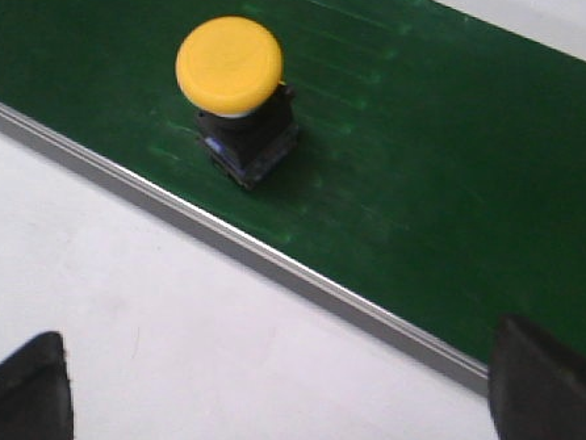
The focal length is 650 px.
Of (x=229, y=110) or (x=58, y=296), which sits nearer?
(x=229, y=110)

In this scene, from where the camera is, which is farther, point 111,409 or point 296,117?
point 111,409

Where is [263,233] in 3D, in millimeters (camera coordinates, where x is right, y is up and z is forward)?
(-13, -6, 279)

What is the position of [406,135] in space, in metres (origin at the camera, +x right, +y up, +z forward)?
(0.051, 0.038, 0.290)

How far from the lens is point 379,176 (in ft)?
0.934

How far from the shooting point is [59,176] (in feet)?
1.203

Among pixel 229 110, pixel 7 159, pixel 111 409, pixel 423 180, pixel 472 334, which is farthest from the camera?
pixel 7 159

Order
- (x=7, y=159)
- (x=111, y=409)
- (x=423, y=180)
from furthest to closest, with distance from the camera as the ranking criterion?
(x=7, y=159), (x=111, y=409), (x=423, y=180)

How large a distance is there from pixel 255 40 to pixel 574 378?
162 mm

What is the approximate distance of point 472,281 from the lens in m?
0.269

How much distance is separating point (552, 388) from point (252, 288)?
25.7cm

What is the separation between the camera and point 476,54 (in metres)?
0.300

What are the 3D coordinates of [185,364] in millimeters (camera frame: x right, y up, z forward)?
(-55, -74, 333)

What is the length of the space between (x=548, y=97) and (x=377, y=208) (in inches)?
3.64

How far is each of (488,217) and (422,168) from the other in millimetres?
34

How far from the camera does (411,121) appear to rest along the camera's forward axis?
0.957ft

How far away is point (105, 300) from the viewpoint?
0.344 meters

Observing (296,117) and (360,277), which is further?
(296,117)

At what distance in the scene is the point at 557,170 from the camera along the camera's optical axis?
0.282 m

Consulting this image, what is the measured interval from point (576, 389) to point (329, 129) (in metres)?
0.215

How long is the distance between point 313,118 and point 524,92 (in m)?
0.095

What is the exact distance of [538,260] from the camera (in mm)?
271

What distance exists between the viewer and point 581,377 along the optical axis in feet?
0.298
